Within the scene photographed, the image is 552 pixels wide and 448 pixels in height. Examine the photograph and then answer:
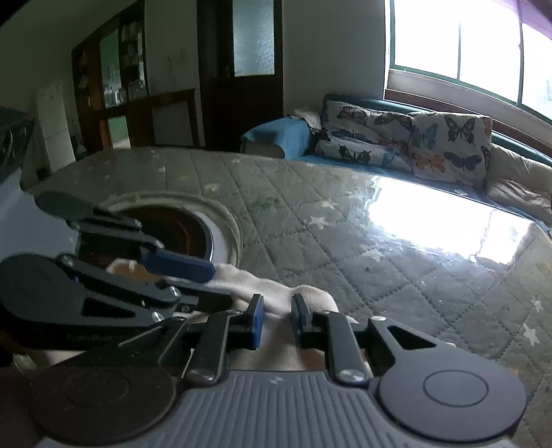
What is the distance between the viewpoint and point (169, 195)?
37.1 centimetres

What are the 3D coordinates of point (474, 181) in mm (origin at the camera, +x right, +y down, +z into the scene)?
(1270, -366, 1250)

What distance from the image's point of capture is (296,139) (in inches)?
54.47

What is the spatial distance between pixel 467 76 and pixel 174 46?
9.833ft

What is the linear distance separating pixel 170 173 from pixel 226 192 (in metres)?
0.16

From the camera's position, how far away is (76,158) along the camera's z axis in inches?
128.31

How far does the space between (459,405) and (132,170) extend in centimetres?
60.1

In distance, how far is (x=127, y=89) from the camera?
79.93 inches

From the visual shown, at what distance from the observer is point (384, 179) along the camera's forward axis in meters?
0.41

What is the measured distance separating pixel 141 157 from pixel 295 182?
418 millimetres

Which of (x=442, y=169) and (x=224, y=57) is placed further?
(x=224, y=57)

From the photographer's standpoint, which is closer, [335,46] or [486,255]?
[486,255]

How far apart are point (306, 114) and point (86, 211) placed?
5.417 ft

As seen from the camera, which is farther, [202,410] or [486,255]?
[486,255]

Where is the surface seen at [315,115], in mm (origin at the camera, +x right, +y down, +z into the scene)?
(260, -837, 1590)

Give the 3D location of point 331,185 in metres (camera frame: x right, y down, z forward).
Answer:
(0.084, -0.082, 0.383)

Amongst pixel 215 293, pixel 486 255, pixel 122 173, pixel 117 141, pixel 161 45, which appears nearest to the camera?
pixel 215 293

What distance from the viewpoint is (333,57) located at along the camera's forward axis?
1.55 m

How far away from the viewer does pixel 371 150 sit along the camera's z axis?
1412 mm

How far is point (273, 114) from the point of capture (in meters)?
2.16

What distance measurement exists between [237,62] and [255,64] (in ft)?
0.69

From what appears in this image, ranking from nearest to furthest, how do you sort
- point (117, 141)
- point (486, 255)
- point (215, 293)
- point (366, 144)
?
point (215, 293)
point (486, 255)
point (366, 144)
point (117, 141)

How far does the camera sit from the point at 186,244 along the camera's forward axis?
0.27 metres
